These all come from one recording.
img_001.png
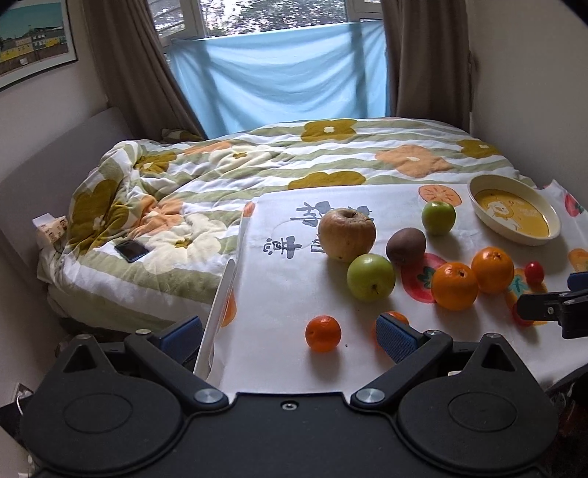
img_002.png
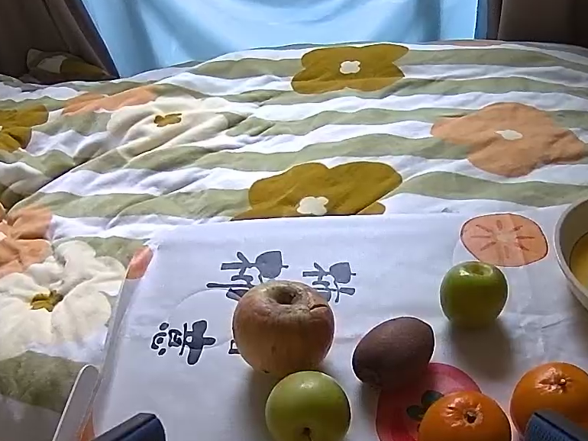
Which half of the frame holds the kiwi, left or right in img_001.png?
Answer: Right.
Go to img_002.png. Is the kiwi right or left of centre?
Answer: Right.
